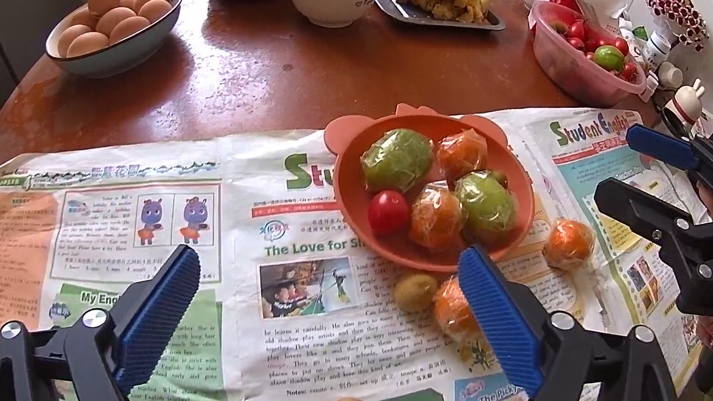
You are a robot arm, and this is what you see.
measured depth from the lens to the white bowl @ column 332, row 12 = 369 mm.
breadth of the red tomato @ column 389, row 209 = 27 mm.
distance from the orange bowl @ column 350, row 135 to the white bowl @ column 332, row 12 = 195 mm.
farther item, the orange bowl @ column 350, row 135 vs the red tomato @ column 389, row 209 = The orange bowl.
